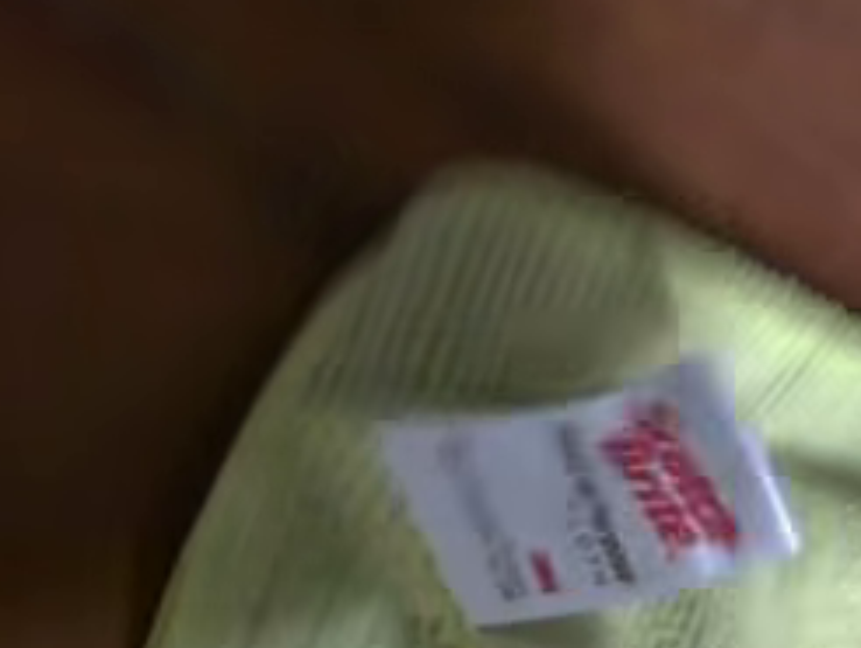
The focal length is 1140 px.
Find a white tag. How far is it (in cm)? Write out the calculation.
Location: (596, 506)
Opposite edges: (569, 402), (616, 607)
Size in pixels = sqrt((616 - 569)^2 + (607 - 402)^2) = 210 px
True size: about 2.5 cm
Depth = focal length * true size / size in pixels = 1140 * 2.5 / 210 = 13.6 cm
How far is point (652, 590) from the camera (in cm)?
13.7
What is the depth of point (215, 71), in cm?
11.8
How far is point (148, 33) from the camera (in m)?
0.114
